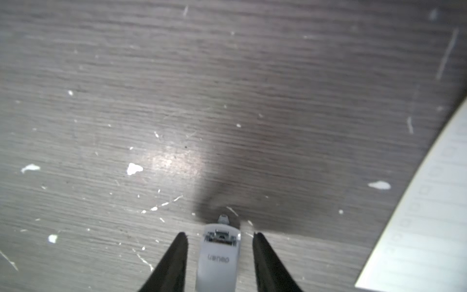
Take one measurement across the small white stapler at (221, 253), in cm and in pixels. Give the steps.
True size ≈ 2.1 cm
Edges: (199, 251), (239, 256)
Size in the image = √((239 − 199)² + (256 − 251)²) = 40 px
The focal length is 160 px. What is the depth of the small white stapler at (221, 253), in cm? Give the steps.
Distance = focal length × true size / size in the image = 160 × 2.1 / 40 = 8.4 cm
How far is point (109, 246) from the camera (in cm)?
12.3
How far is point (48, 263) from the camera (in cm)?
14.1
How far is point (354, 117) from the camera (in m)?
0.073
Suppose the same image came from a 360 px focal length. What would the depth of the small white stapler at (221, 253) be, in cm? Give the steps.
Distance = focal length × true size / size in the image = 360 × 2.1 / 40 = 18.9 cm
